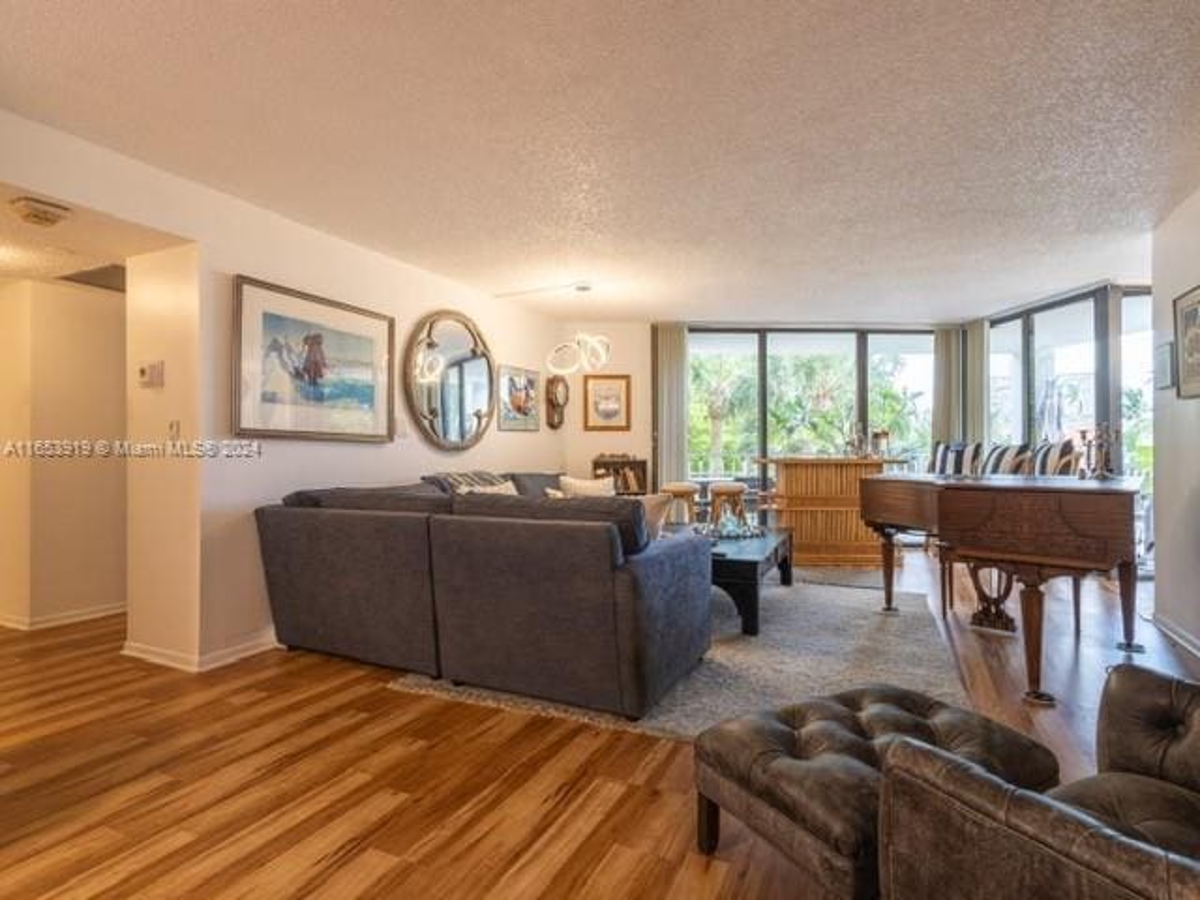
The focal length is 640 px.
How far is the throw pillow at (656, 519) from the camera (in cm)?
325.6
